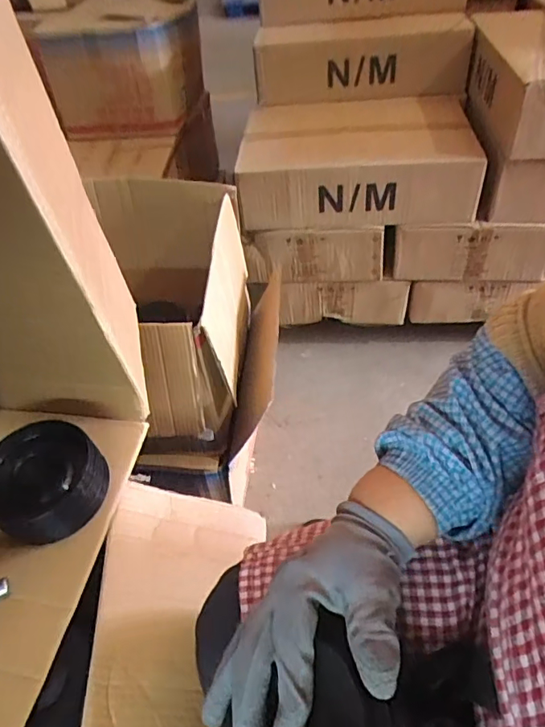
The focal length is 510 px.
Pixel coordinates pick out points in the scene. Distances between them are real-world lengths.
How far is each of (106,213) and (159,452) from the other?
617mm

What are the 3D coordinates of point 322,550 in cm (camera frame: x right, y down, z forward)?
(3.3, 12.4, 33.7)

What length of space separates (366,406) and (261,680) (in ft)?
4.45

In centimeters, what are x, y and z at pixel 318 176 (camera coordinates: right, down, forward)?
(12.8, -51.8, 141.1)

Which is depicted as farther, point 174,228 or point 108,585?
point 174,228

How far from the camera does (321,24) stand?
5.772ft

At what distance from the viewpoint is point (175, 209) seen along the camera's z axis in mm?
1205

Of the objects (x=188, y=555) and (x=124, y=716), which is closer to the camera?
(x=124, y=716)

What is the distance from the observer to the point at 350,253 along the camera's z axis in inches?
59.90

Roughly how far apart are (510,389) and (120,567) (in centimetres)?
42.7

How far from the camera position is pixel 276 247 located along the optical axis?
5.211ft

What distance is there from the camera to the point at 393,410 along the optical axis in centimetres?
164.7

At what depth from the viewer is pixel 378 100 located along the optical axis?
5.619 ft

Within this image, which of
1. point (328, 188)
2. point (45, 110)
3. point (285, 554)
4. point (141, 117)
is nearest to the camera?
point (285, 554)

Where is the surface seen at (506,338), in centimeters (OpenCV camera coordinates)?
(17.1, -1.9, 37.3)

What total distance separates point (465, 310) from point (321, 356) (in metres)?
0.50

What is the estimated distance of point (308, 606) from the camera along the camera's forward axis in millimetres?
307

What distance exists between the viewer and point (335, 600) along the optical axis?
0.32 m

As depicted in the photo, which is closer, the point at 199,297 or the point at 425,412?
the point at 425,412

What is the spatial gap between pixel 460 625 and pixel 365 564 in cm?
11.5

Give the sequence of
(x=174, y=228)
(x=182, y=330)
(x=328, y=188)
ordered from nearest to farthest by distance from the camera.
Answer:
(x=182, y=330), (x=174, y=228), (x=328, y=188)

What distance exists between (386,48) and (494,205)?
78.3 cm

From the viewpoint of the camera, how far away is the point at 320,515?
1.34 meters
